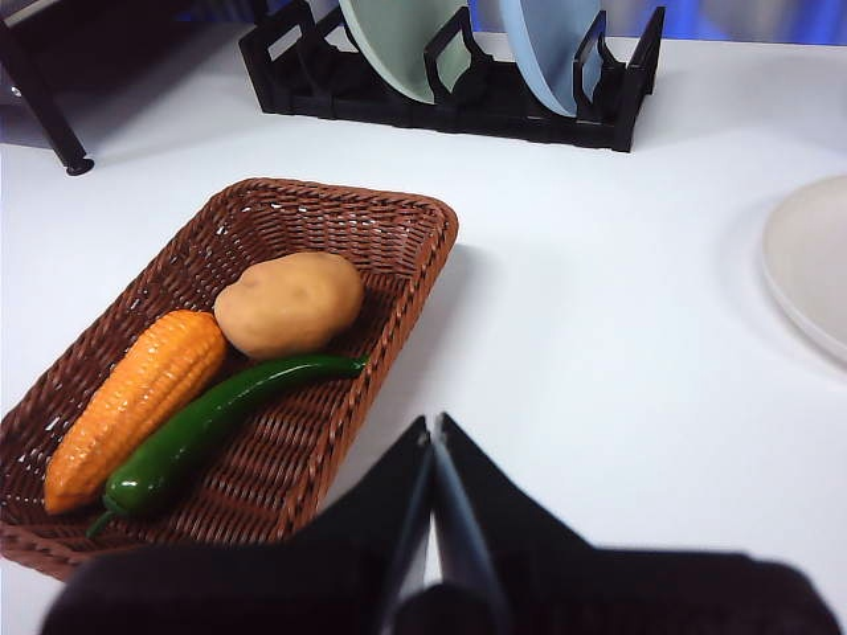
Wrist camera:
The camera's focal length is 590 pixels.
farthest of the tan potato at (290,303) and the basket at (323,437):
tan potato
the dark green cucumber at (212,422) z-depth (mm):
335
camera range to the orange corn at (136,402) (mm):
334
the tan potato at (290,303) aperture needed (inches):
2.4
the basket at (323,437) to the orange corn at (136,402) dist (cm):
11.9
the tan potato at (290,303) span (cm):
9.2
